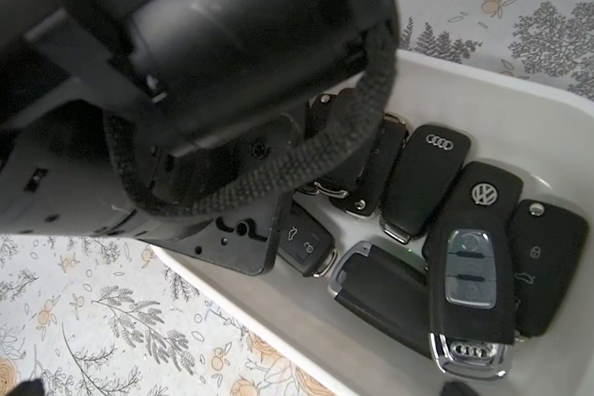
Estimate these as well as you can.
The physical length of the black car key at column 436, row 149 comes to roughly 0.070 m.
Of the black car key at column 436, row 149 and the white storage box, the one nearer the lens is the white storage box.
